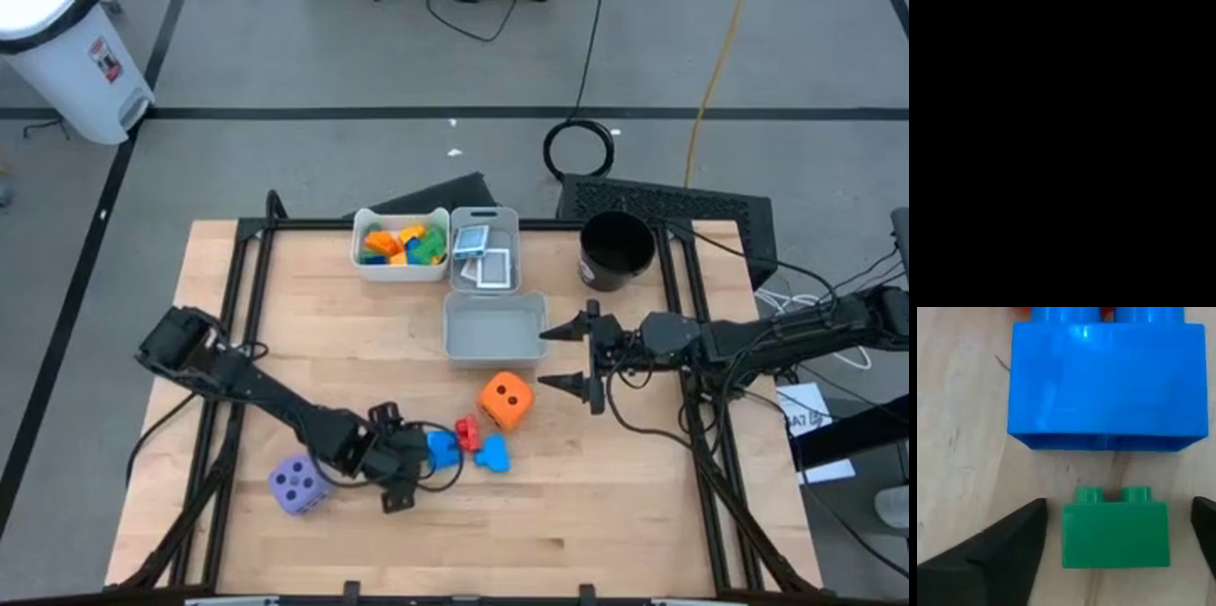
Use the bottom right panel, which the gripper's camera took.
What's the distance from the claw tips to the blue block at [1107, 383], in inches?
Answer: ~1.9 in
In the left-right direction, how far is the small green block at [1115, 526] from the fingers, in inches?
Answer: left by 0.1 in
